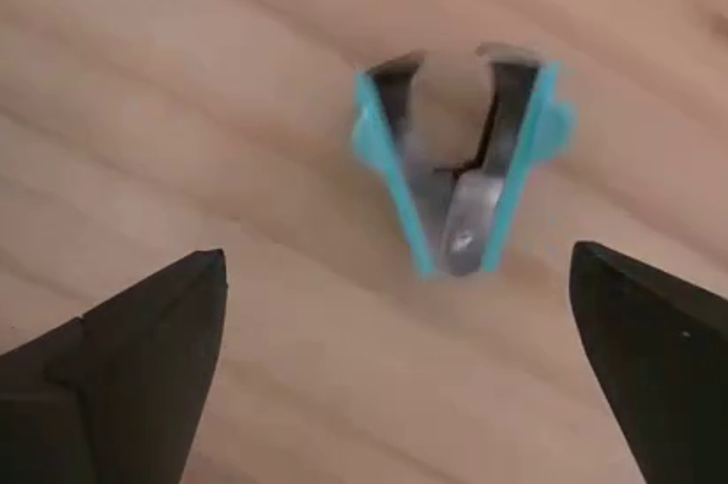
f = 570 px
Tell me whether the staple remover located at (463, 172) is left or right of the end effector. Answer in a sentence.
To center on the staple remover located at (463, 172), the arm must translate right.
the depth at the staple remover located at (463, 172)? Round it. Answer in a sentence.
In this image, the depth of the staple remover located at (463, 172) is roughly 0.14 m.
